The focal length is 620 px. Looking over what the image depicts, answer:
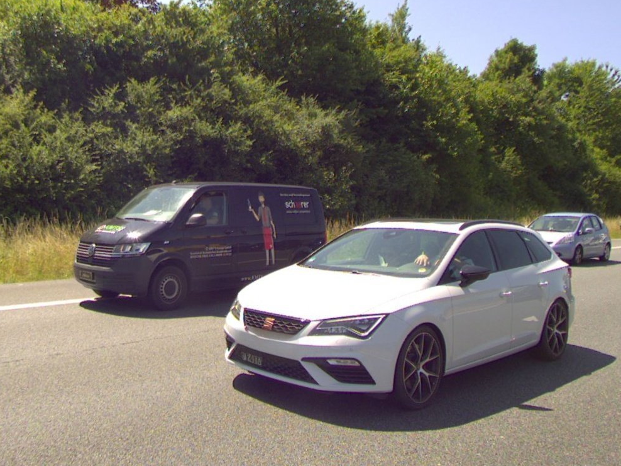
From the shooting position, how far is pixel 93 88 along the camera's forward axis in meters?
21.8

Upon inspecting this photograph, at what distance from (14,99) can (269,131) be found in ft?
30.9

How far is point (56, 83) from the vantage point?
66.3 ft

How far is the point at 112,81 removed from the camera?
2188 cm

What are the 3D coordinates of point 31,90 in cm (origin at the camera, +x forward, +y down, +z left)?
(1992, -469, 947)

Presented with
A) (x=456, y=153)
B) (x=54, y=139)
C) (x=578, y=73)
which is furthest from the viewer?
(x=578, y=73)

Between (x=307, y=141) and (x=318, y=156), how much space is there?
0.76 metres

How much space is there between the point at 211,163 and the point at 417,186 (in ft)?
38.4

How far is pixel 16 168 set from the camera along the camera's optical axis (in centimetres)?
1624

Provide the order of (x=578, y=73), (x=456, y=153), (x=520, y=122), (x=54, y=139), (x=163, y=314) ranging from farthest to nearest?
(x=578, y=73) → (x=520, y=122) → (x=456, y=153) → (x=54, y=139) → (x=163, y=314)

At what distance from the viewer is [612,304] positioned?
11311 mm

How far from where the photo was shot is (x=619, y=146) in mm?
60496

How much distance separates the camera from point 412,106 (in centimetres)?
3207

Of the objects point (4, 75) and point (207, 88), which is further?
point (207, 88)

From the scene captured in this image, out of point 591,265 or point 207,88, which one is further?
point 207,88

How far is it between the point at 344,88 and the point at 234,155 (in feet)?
31.9

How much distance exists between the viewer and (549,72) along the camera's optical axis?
66077 mm

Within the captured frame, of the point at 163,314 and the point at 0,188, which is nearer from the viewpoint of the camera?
the point at 163,314

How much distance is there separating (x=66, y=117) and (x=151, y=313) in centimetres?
1151

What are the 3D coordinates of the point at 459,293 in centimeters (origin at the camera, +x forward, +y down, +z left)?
(552, 47, -120)

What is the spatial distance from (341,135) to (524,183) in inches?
852

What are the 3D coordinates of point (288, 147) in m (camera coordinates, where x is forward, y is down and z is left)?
(24.09, -3.15, 0.88)

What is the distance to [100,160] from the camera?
751 inches
